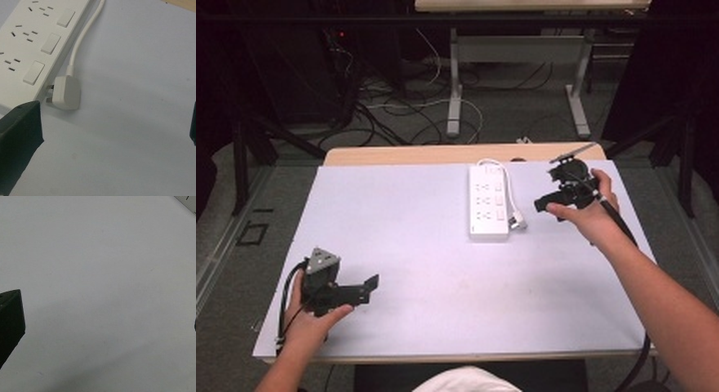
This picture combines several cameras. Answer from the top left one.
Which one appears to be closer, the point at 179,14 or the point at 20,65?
the point at 20,65

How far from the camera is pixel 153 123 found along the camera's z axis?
0.737 ft

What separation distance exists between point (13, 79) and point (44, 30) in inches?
2.96

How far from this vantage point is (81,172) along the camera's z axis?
0.204 metres

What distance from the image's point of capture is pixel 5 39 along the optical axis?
223 millimetres

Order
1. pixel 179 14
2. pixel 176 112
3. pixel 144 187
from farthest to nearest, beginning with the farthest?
pixel 179 14
pixel 176 112
pixel 144 187

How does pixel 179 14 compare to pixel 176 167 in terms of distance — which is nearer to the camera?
pixel 176 167

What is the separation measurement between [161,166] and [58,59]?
0.593 feet

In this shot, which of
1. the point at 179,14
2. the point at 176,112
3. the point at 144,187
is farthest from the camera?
the point at 179,14

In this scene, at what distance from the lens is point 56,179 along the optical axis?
0.200 m

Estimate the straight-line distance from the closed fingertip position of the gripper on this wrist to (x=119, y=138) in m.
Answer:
0.115

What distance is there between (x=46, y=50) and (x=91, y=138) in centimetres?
12.1

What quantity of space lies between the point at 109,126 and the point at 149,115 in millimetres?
54

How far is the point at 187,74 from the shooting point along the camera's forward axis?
0.810 ft

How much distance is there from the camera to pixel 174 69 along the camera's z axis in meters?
0.249

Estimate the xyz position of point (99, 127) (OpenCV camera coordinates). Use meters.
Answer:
(0.003, 0.037, 0.220)

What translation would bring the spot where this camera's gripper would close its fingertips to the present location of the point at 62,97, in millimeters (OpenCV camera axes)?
(-48, -7, 81)

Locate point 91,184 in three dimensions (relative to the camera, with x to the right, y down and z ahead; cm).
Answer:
(-0.7, 9.8, 20.1)

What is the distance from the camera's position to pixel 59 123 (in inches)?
8.62

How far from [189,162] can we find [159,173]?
4.1cm

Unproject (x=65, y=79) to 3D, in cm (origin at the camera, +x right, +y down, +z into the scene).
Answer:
(-3.6, -2.0, 19.9)

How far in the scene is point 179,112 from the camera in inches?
9.08

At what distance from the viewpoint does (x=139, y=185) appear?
0.666ft

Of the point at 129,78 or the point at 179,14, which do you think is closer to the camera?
the point at 129,78

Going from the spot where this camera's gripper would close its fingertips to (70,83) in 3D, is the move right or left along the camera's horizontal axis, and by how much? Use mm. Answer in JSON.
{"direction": "left", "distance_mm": 41}

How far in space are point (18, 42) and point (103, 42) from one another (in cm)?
11.3

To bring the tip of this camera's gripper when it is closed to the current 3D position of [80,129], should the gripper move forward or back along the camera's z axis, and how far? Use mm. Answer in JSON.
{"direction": "forward", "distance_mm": 106}
